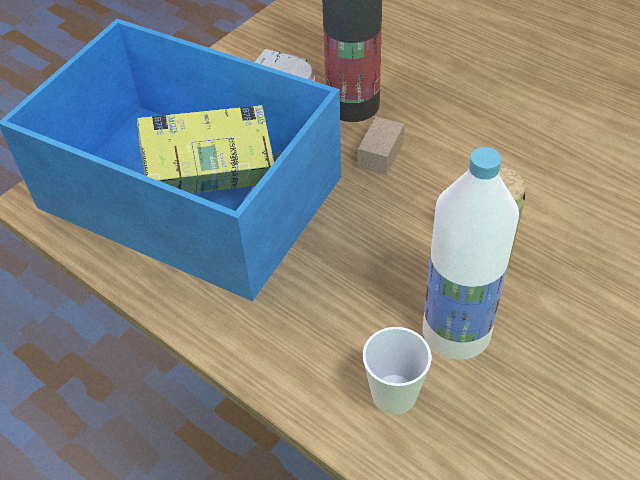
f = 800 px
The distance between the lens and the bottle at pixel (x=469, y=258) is 85.3cm.
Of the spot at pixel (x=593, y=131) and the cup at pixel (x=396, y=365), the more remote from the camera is the spot at pixel (x=593, y=131).
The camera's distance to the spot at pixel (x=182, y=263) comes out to 109.9cm.
